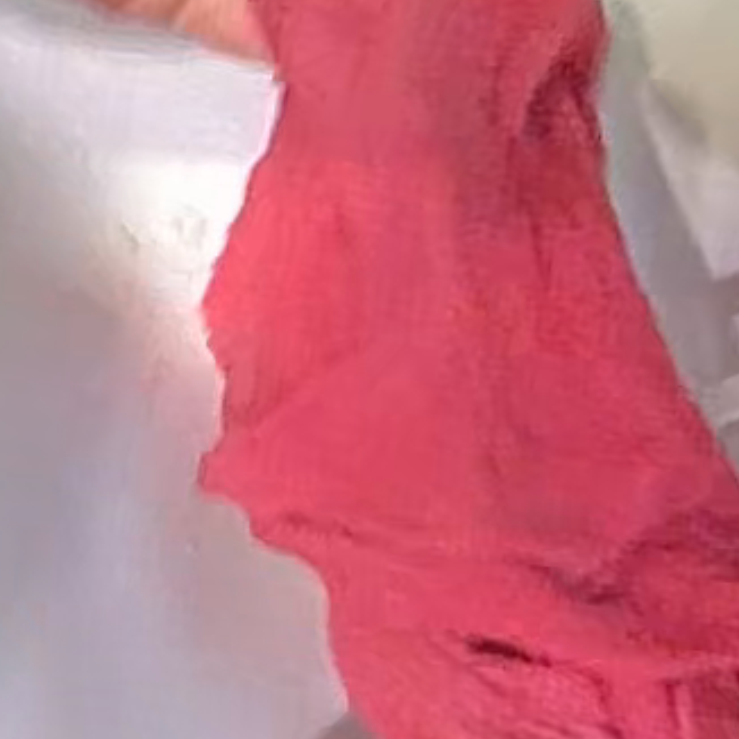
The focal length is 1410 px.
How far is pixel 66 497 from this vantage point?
1.223ft

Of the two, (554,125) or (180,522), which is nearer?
(554,125)

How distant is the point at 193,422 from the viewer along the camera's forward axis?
0.406m

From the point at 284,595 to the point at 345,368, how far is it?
16.1cm

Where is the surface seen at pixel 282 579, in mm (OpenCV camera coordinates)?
(-26, 62, 414)

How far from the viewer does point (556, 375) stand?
0.282 meters

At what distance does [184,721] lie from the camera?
375mm

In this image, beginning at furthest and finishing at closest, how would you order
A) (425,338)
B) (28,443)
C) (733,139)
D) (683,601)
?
1. (733,139)
2. (28,443)
3. (683,601)
4. (425,338)

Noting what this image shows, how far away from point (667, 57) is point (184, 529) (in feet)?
0.667

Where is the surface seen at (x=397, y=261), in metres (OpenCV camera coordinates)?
(0.005, -0.020, 0.258)

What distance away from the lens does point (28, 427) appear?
1.225 feet

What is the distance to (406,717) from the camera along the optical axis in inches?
12.65

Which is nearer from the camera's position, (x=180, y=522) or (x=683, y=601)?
(x=683, y=601)

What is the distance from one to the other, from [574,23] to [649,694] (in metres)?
0.138

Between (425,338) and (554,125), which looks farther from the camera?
(554,125)

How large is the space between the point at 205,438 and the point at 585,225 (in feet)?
0.495

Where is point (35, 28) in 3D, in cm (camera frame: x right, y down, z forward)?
(-10.0, -10.3, 41.6)

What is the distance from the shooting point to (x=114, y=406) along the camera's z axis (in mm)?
392

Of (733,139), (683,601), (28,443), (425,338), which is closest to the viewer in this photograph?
(425,338)

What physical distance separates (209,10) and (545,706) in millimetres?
162

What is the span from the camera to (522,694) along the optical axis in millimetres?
306

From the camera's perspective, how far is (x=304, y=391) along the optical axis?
0.274m

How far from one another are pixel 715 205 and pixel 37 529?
0.224 m
